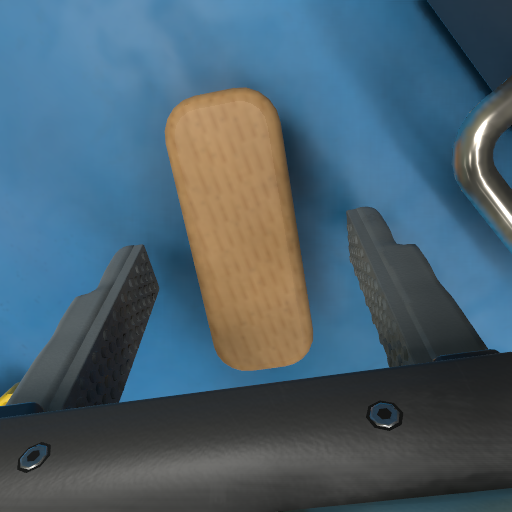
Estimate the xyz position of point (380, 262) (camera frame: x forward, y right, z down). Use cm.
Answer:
(11.3, 3.3, 0.2)

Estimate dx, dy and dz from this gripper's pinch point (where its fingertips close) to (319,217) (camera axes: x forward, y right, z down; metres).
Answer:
(0.014, 0.028, -0.013)

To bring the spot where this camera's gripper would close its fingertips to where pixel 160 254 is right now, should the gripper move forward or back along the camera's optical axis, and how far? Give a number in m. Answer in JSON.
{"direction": "forward", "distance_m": 0.022}

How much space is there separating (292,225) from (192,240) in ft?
0.107

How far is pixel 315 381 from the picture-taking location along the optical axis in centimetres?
6.4

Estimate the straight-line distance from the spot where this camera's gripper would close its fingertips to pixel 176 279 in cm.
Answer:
4.1

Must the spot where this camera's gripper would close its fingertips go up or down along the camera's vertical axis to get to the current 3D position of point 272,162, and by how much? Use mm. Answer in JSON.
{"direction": "up", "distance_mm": 26}

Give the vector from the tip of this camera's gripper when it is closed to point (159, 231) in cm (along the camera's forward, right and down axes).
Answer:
(1.9, -3.6, -0.8)

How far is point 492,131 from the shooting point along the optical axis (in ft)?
0.353

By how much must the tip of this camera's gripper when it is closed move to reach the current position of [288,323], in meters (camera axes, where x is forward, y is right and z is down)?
(-0.009, 0.014, 0.025)

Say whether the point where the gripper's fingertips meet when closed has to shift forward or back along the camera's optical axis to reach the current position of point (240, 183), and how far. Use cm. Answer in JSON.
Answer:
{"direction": "back", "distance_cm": 2.3}

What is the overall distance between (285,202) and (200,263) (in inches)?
1.35

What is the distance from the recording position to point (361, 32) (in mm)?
146

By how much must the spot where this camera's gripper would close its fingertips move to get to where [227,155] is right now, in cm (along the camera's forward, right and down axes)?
(-2.5, -0.6, -2.8)

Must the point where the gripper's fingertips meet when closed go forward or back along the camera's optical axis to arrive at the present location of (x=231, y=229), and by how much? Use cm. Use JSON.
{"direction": "back", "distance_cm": 1.8}

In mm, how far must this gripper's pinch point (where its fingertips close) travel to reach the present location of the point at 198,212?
27

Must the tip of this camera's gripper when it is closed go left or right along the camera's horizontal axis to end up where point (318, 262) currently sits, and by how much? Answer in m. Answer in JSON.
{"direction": "right", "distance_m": 0.028}

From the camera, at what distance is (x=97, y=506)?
0.175 ft

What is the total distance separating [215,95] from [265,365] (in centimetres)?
9.1

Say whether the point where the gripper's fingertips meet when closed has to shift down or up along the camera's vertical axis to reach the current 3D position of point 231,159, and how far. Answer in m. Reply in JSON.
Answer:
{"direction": "up", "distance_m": 0.027}
